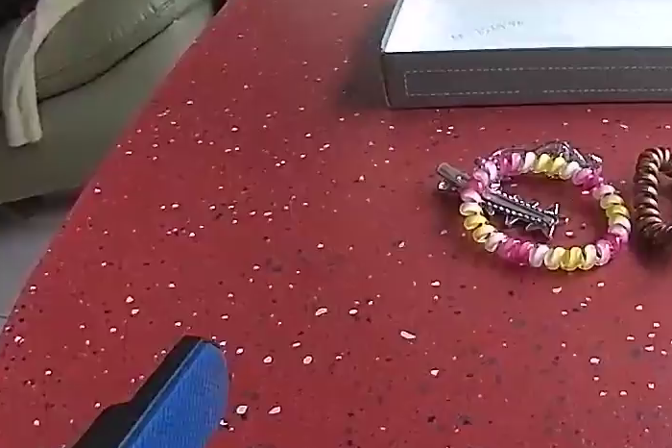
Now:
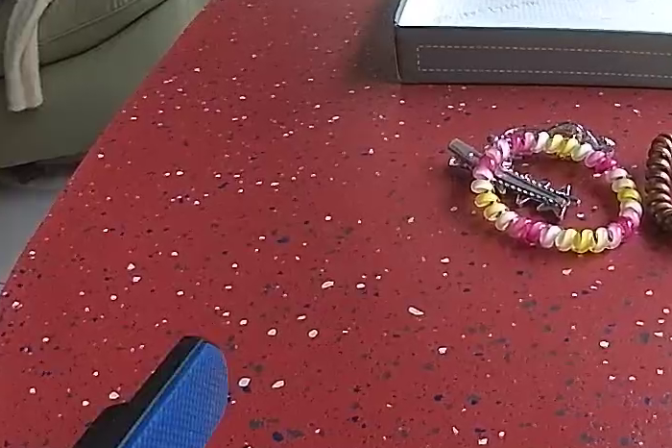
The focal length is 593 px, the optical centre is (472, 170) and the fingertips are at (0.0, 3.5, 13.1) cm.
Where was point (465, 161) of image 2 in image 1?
[453, 185]
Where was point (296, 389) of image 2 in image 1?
[291, 415]
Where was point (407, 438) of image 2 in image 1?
out of view
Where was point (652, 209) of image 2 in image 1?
[640, 223]
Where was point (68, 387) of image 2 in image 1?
[71, 419]
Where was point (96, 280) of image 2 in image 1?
[96, 313]
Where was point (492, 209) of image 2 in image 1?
[481, 231]
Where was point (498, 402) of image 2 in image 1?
[490, 422]
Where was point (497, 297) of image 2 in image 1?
[488, 318]
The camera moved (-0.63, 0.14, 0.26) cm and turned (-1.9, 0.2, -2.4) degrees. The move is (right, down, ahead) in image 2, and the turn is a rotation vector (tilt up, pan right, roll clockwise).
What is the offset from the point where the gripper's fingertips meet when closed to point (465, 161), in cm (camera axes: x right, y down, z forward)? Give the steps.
Match in image 1: (453, 185)
Lens distortion: small
With the camera's turn undone = (453, 185) rotated by (1.9, -0.2, 2.4) degrees = (451, 164)
Parallax in x = 451 − 465 = -14 px
Pixels from centre = 451 − 472 = -21 px
Depth = (focal length × move right − pixels from centre × move ahead) ÷ parallax = (593 × (-0.63) − (-21) × 0.26) ÷ (-14) = (-373.59 − (-5.46)) ÷ (-14) = -368.13 ÷ (-14) = 26.3 cm
Right of the camera = (x − centre x) × depth ÷ focal length = (465 − 472) × 26.3 ÷ 593 = -0.3 cm
Down from the camera = (y − centre y) × depth ÷ focal length = (161 − 170) × 26.3 ÷ 593 = -0.4 cm
From the fingertips = (right, down, depth) − fingertips = (-0.3, -0.4, 26.3) − (0.0, 3.5, 13.1) = (-0.3, -3.9, 13.2) cm
Would closing now pinch that exact spot? no
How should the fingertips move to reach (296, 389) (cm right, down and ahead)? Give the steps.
Match in image 1: (291, 415)
Lens distortion: too large to triangulate
Estimated depth ≈ 17.7 cm
Right of the camera ≈ -5.7 cm
Down from the camera ≈ 7.1 cm
From the fingertips = (right, down, depth) − fingertips = (-5.7, 7.1, 17.7) − (0.0, 3.5, 13.1) = (-5.7, 3.6, 4.6) cm
Would closing now pinch that exact spot? no
